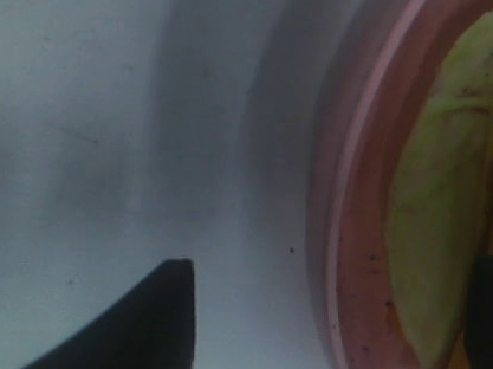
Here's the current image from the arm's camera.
How far is the sandwich at (451, 183) from where the picture was taken? No need to be exact. Tell me briefly.
Estimated at 16 centimeters.

How far is it from the fingertips to the round pink plate at (362, 194)? No need to be exact. Tell me briefly.
My estimate: 5 centimeters.

Which way is the sandwich at (451, 183), left or right of the gripper jaws? Tell me briefly.
From what I can see, right.

